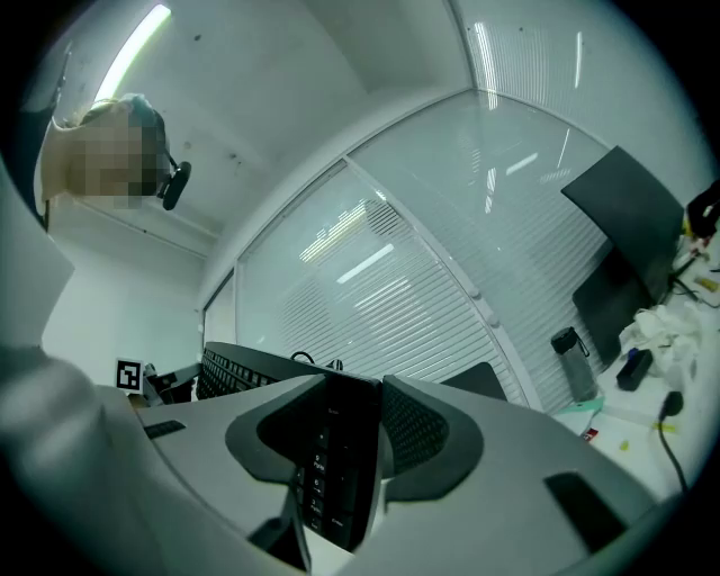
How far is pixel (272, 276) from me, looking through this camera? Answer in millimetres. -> 898 mm.
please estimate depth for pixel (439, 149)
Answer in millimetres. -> Its depth is about 615 mm.
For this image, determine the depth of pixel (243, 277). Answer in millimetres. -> That's 1087 mm.
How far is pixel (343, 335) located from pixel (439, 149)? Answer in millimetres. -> Straight line: 929 mm.
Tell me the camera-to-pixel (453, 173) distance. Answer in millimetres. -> Close to 551 mm.
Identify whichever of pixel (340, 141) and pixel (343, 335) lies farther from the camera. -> Farther: pixel (340, 141)
